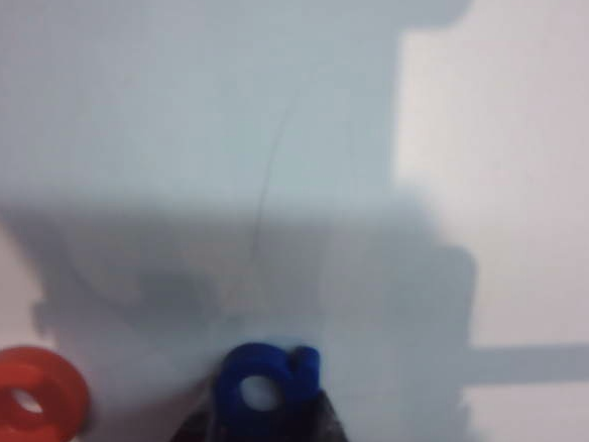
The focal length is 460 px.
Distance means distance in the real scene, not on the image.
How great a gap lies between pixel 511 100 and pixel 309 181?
0.04m

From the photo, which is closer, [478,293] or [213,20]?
[213,20]

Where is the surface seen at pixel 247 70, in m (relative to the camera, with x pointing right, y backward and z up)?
(-0.008, -0.083, 0.027)

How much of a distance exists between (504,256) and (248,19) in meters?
0.07

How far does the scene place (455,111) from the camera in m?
0.09

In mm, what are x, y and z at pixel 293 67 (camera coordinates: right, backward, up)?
(0, -83, 28)

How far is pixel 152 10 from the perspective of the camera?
0.258 feet

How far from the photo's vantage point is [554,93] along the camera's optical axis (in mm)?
86

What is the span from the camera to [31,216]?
9.0cm

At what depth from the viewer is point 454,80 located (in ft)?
0.28

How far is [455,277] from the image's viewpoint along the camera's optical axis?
99 mm

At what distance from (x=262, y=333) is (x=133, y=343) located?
0.092ft

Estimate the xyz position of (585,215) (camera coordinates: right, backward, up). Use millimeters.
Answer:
(61, -95, 1)

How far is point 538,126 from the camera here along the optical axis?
0.09 meters

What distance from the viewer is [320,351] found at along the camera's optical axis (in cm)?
10.4

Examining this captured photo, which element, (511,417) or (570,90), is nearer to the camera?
(570,90)

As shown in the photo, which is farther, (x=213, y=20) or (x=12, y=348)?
(x=12, y=348)

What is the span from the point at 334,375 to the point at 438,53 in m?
0.07

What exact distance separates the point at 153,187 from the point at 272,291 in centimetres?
3.2

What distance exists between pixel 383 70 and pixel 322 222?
0.03 meters

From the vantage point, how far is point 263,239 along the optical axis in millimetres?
94
